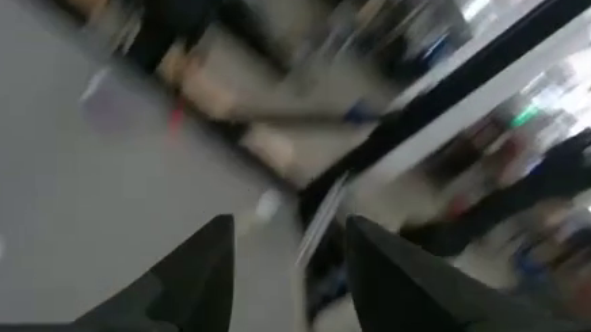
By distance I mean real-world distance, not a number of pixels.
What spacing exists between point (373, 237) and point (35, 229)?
1.148 ft

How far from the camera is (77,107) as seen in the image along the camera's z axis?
1.558ft

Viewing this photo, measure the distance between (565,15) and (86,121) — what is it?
61.1 centimetres

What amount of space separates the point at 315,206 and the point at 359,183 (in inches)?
3.48

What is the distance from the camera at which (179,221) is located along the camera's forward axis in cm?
50.0

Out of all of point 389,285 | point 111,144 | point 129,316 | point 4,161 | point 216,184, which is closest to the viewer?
point 129,316

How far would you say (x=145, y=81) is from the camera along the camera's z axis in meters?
0.617

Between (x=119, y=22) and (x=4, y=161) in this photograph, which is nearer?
(x=4, y=161)

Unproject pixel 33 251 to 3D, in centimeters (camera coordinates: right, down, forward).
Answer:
(-21.3, 7.0, 33.6)

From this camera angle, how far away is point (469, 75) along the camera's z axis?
0.638 metres

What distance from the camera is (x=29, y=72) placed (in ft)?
1.461

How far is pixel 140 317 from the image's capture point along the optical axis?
58 millimetres

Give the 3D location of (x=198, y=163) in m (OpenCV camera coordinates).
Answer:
(-0.136, -0.004, 0.603)

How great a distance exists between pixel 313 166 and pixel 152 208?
0.380m

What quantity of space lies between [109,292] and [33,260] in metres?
0.070

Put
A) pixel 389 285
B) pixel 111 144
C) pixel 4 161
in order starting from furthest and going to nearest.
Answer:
1. pixel 111 144
2. pixel 4 161
3. pixel 389 285

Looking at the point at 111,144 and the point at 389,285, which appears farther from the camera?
the point at 111,144

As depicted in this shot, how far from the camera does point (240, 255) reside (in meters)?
0.548

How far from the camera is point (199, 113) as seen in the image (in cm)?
68.5

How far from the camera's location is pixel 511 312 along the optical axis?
6.4 cm

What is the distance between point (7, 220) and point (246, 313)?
0.268 m

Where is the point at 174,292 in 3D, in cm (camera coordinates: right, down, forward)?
(-1.9, 1.9, 6.6)

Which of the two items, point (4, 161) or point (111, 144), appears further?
point (111, 144)
